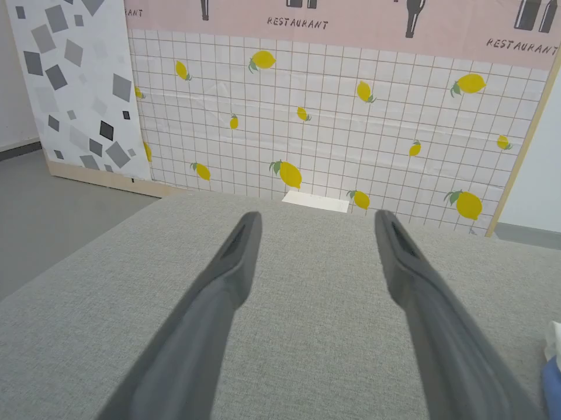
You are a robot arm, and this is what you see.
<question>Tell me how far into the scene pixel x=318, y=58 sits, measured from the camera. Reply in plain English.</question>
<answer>The image puts pixel x=318, y=58 at a depth of 814 millimetres.</answer>
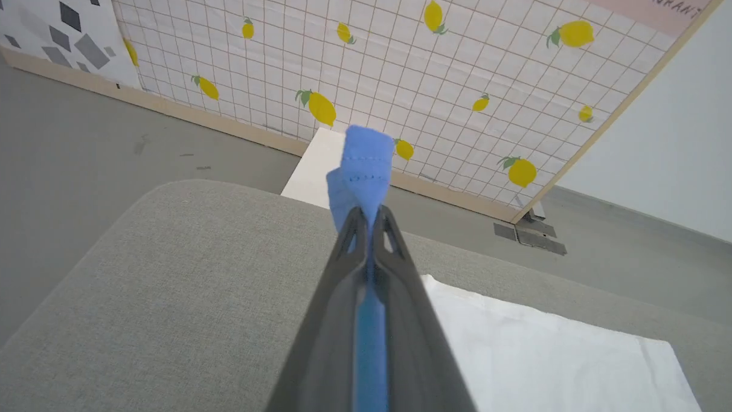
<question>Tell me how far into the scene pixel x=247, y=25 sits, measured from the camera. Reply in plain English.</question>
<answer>The image puts pixel x=247, y=25 at a depth of 689 millimetres.</answer>
